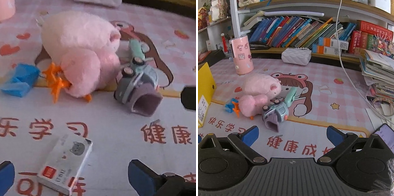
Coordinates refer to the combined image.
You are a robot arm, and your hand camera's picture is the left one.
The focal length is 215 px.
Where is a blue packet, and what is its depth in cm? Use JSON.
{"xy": [18, 80], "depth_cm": 23.9}
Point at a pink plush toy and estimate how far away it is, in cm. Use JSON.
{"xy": [80, 57], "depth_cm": 21.8}
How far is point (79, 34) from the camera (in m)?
0.247
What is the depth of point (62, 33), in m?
0.243
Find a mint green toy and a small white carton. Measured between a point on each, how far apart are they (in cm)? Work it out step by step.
Mint green toy: pixel (136, 49), depth ≈ 29.6 cm
Small white carton: pixel (66, 166), depth ≈ 17.8 cm
Gap across the image ≈ 17.0 cm
Depth gap = 29.6 - 17.8 = 11.8 cm
Straight-line distance = sqrt(gap across the image^2 + depth gap^2) = sqrt(17.0^2 + 11.8^2) = 20.7 cm
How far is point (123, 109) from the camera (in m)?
0.246
